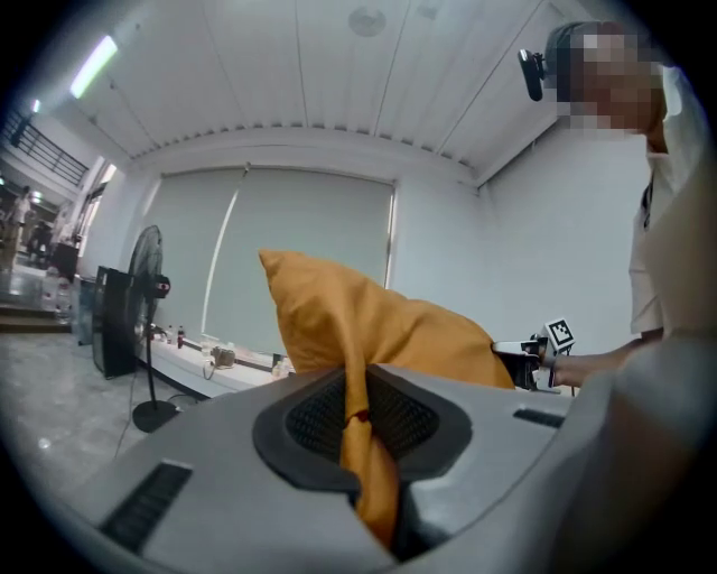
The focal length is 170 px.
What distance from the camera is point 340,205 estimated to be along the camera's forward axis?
1658 mm

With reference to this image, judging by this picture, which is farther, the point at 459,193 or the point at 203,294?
the point at 459,193

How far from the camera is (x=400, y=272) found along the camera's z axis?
56.74 inches

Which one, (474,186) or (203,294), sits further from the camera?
(474,186)

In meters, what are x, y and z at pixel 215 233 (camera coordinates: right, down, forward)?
(-1.518, -0.532, 1.466)

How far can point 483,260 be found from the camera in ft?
5.230

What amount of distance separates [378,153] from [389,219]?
71.2 cm

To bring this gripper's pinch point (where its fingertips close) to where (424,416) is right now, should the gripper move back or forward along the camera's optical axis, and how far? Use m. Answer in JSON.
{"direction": "back", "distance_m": 0.057}

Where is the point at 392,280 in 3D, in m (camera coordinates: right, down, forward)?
(0.311, -0.021, 1.459)

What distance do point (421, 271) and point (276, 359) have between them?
156.0 centimetres

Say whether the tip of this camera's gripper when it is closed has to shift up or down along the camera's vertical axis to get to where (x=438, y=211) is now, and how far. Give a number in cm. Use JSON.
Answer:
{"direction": "up", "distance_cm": 81.0}

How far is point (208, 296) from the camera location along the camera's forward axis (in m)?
1.381

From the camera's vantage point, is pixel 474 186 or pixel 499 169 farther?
pixel 474 186

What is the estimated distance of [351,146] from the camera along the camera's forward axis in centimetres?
143.8

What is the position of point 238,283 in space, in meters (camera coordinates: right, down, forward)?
(-1.151, -0.001, 1.439)

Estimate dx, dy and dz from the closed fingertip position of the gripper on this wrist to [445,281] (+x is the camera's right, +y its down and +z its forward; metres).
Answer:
(0.823, -0.065, 1.379)

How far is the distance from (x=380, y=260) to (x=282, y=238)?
980 millimetres

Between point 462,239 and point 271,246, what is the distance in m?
1.942

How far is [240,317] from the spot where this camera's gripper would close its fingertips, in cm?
172.8

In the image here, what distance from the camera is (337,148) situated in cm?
146.1

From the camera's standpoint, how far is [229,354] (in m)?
1.299

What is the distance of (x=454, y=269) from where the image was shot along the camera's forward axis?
152.1 centimetres

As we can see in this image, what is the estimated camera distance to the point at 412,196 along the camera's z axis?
157.8 centimetres

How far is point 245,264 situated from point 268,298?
42.2 centimetres

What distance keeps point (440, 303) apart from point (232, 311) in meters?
1.967
